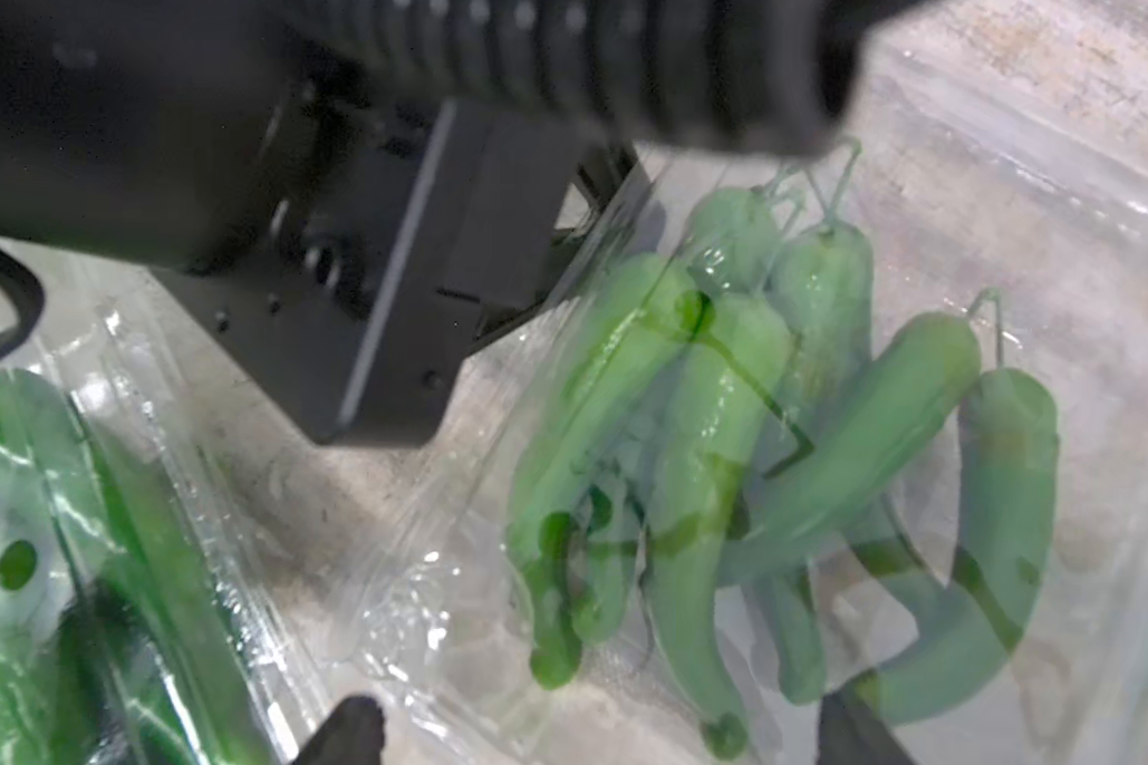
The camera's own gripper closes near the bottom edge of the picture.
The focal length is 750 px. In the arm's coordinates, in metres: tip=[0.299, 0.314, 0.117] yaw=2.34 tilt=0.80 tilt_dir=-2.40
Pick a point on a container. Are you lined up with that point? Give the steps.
Container: pixel (1139, 280)
Spot straight below the gripper: (588, 676)
Gap right in the image ≈ 0.169 m
Gap up in the image ≈ 0.107 m
Image right, in the arm's axes = (cos(yaw), sin(yaw)) = (cos(2.34), sin(2.34)) = (-0.696, 0.718)
Image up, in the arm's axes = (-sin(yaw), cos(yaw)) = (-0.718, -0.696)
Move = gap right × image right + gap up × image up = 0.169 × (-0.696, 0.718) + 0.107 × (-0.718, -0.696) = (-0.194, 0.047) m
Target = tip + move = (0.299, 0.314) + (-0.194, 0.047) = (0.105, 0.361) m
Distance to move = √((-0.194)² + 0.047²) = 0.200 m
Lined up (within 0.02 m)? 0.200 ≥ 0.02, so no
